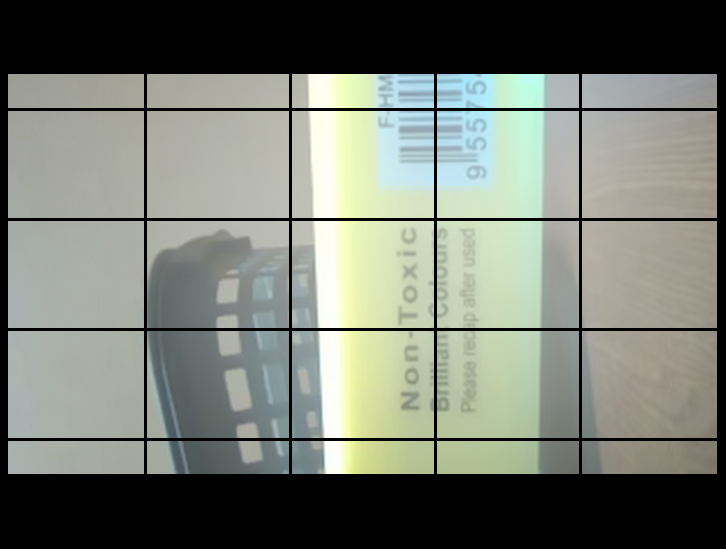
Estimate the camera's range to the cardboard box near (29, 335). The cardboard box near (29, 335) appears at a camera distance of 84.7 centimetres.
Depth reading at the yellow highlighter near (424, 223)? The estimated depth of the yellow highlighter near (424, 223) from the camera is 7.7 centimetres.
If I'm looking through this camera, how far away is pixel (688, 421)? Along the camera's viewing axis, pixel (688, 421) is 31.9 centimetres out.
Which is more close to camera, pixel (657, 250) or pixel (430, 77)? Of the two, pixel (657, 250) and pixel (430, 77), the one nearest the camera is pixel (430, 77).
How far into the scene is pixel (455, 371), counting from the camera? Looking through the camera, pixel (455, 371) is about 7.9 centimetres away.
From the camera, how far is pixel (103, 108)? Pixel (103, 108) sits 82.0 centimetres from the camera.
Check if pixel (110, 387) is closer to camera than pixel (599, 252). no
